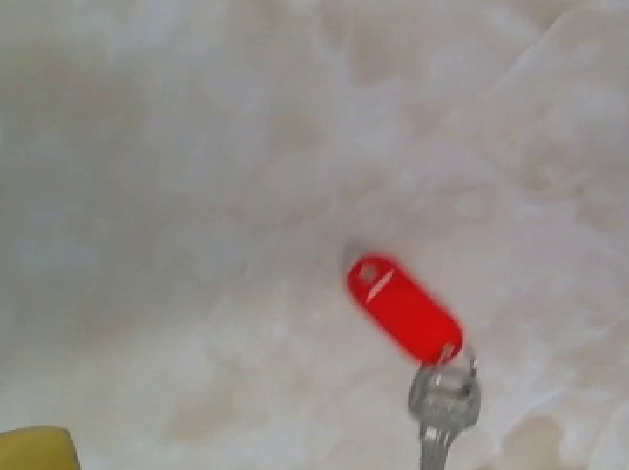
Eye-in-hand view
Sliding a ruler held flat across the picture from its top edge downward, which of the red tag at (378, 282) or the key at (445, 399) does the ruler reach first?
The red tag.

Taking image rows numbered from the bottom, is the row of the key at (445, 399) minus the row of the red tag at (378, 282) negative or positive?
Negative.

